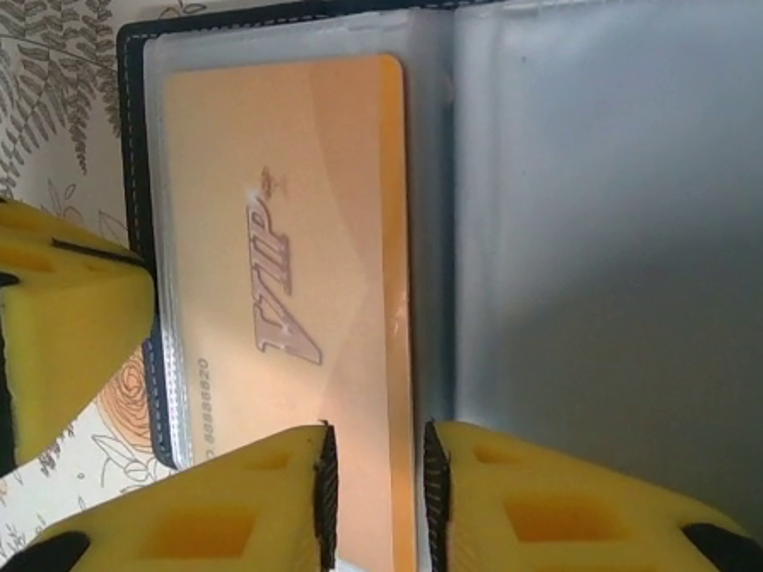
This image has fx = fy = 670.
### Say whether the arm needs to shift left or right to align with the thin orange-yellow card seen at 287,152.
left

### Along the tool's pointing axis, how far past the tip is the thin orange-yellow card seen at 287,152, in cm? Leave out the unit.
3.4

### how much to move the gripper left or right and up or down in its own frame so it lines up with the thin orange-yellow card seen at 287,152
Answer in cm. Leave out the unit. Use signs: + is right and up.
[-1.5, 3.2]

